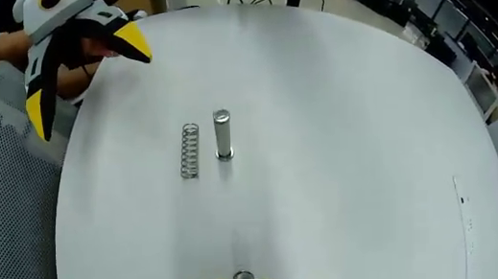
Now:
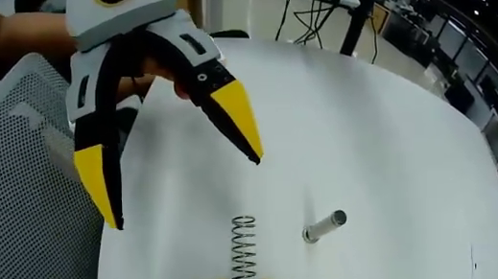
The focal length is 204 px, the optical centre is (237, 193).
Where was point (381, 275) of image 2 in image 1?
[323, 192]
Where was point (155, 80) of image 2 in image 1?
[104, 59]
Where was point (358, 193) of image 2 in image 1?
[284, 111]
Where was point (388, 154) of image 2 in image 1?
[325, 78]
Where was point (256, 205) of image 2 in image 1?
[175, 133]
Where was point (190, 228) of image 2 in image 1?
[120, 163]
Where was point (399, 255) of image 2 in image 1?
[347, 171]
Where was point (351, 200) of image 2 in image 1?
[276, 118]
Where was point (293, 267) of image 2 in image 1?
[210, 184]
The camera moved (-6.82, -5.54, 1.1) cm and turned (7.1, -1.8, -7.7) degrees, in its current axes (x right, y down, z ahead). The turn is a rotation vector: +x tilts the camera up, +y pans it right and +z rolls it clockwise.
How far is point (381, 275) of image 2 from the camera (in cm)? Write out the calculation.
In image 1: (323, 192)
Lens distortion: too large to triangulate
Estimated depth: about 16.2 cm
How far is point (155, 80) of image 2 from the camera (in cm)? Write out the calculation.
In image 1: (104, 59)
Lens distortion: too large to triangulate
Estimated depth: about 27.1 cm
